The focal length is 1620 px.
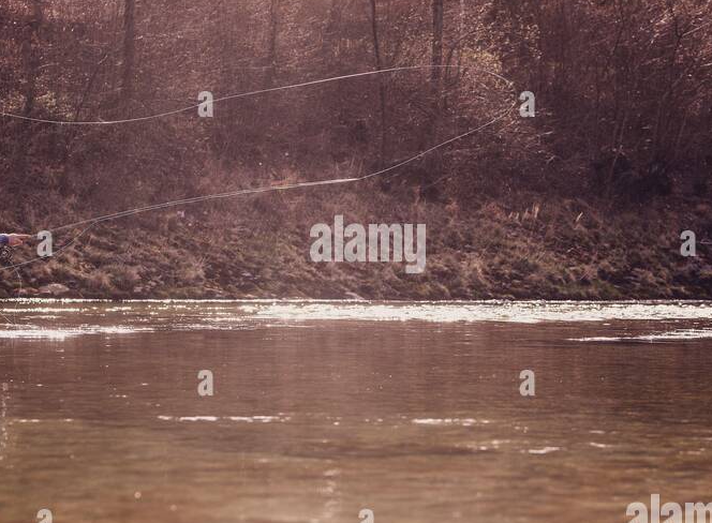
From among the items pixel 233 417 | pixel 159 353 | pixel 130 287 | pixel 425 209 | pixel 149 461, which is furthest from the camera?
pixel 425 209

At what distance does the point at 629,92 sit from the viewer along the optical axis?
39483 millimetres

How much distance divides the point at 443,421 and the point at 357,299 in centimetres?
1829

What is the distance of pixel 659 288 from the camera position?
33887mm

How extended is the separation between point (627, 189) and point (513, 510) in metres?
31.2

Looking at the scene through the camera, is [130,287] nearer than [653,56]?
Yes

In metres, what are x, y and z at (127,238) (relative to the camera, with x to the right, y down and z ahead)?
(-4.36, -0.44, 30.83)

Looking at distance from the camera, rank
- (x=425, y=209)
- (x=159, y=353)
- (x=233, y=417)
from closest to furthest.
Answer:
1. (x=233, y=417)
2. (x=159, y=353)
3. (x=425, y=209)

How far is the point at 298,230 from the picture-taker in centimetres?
3278

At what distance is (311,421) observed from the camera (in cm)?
1189

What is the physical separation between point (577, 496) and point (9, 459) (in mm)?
3529

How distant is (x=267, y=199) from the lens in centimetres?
3386

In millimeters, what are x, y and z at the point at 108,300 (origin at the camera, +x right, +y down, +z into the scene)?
(-4322, 685, 28290)

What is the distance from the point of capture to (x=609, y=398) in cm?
1371

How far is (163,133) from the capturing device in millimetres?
36224

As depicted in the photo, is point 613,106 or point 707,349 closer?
point 707,349

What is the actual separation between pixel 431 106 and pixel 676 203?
6332 millimetres

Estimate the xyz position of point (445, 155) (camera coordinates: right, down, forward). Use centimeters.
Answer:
(209, -246, 3773)

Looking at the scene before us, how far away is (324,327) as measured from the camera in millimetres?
22583

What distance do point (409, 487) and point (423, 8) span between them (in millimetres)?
36487

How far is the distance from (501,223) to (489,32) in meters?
8.31

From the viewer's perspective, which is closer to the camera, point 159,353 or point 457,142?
point 159,353

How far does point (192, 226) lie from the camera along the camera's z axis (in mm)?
32045
